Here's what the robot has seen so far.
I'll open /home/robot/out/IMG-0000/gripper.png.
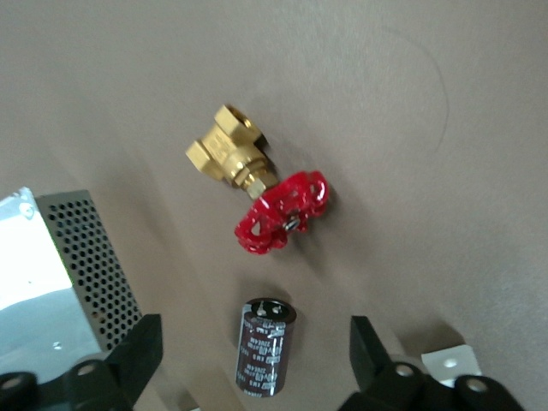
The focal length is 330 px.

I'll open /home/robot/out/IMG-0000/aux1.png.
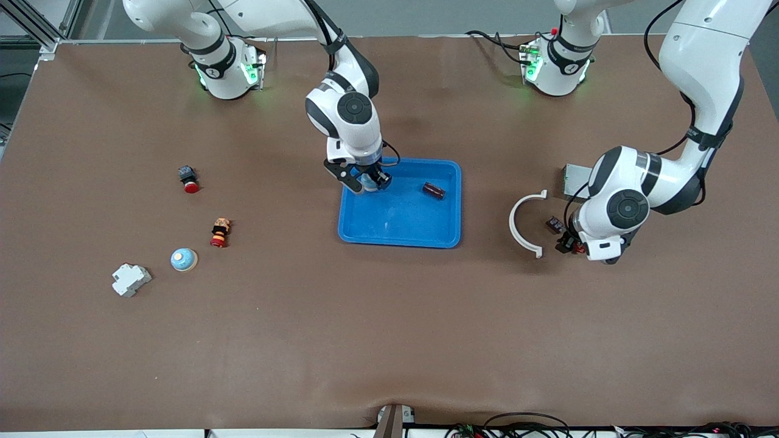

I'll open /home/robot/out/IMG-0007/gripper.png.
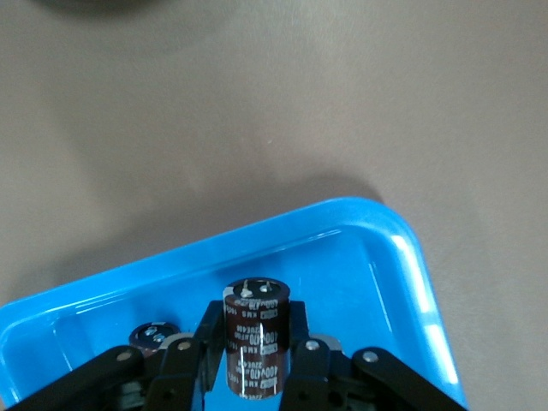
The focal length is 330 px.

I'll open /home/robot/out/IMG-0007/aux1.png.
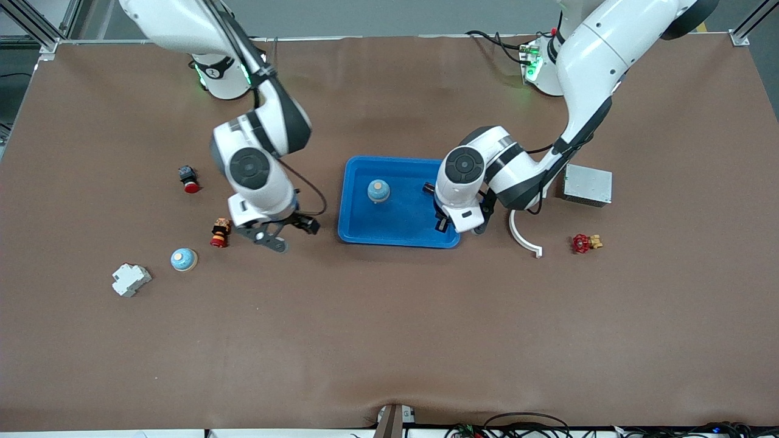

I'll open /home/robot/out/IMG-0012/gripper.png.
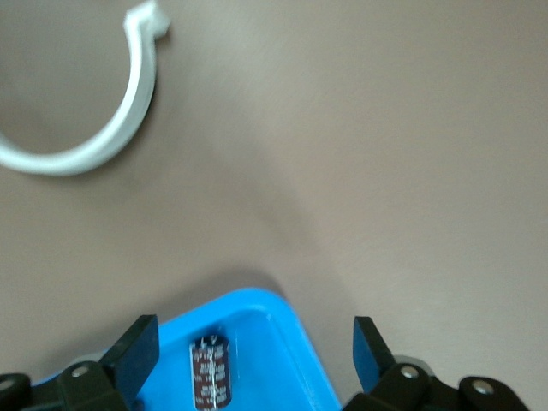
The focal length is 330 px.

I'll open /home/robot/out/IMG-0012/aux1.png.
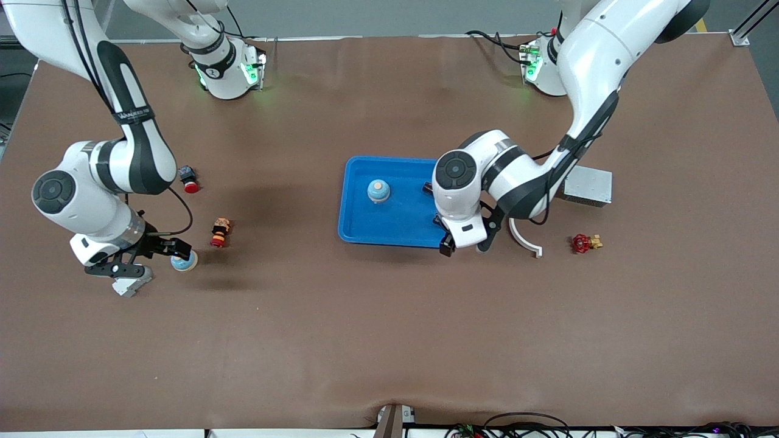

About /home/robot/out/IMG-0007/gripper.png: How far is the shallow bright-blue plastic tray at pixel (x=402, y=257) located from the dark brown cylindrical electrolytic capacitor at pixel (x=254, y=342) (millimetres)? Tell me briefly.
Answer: Close to 78 millimetres.
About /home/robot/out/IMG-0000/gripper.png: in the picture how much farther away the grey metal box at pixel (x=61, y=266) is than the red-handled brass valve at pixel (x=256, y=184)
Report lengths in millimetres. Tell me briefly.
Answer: Approximately 26 millimetres.
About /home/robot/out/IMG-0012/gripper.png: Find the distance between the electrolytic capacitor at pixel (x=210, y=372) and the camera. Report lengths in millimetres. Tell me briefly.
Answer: The camera is 236 millimetres from the electrolytic capacitor at pixel (x=210, y=372).
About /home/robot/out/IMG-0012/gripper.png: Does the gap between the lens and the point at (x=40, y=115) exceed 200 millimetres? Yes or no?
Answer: yes
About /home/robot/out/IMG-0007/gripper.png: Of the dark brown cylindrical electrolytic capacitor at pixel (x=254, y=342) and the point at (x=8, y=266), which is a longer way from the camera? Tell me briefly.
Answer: Farther: the point at (x=8, y=266)
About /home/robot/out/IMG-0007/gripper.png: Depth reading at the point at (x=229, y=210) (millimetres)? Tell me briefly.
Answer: The point at (x=229, y=210) sits about 196 millimetres away.
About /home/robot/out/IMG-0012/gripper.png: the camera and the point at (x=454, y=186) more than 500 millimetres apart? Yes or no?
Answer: no
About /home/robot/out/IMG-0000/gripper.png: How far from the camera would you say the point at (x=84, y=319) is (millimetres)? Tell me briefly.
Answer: I'd say 193 millimetres.
